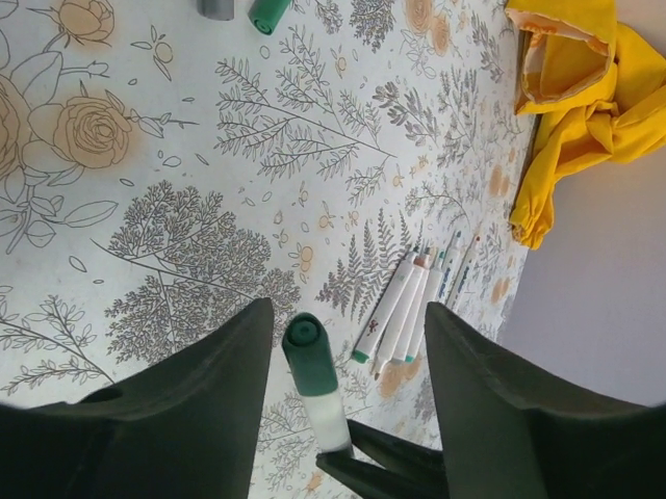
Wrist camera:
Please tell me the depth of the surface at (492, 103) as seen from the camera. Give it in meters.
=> Roughly 0.47 meters
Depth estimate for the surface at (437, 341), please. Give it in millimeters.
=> Roughly 124 millimeters
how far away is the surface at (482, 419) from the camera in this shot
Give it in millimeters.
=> Roughly 83 millimeters
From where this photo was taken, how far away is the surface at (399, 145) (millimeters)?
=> Roughly 341 millimeters
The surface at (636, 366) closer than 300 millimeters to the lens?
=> No
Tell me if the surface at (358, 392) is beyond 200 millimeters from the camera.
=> Yes
